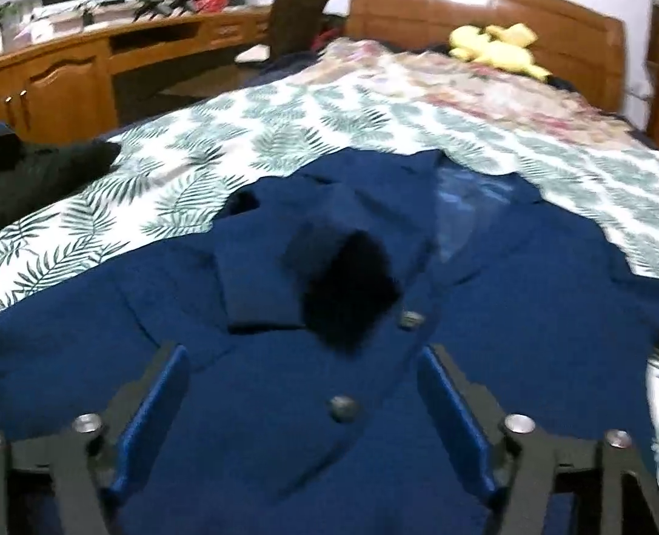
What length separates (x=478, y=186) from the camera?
1.418ft

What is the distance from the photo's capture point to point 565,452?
0.066 meters

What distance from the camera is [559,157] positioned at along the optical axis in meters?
0.603

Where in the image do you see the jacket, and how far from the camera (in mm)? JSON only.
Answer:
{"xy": [245, 474], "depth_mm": 159}

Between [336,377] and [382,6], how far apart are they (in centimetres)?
204.5

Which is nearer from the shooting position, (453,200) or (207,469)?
(207,469)

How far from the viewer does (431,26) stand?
62.96 inches

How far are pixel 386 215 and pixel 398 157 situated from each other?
0.157 m

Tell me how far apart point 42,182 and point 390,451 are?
0.482 metres

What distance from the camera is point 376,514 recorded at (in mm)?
146

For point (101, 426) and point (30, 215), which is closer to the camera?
point (101, 426)

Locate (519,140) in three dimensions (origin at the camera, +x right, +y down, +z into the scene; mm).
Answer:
(379, -242, 656)

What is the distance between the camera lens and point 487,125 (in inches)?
28.42

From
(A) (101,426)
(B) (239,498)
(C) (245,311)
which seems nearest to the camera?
(A) (101,426)

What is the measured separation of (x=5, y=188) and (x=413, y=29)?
1.912 metres

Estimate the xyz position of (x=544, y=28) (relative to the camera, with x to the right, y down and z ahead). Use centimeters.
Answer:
(109.6, -115.6, 139.4)

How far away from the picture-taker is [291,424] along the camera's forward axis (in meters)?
0.183

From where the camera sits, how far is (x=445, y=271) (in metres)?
0.287
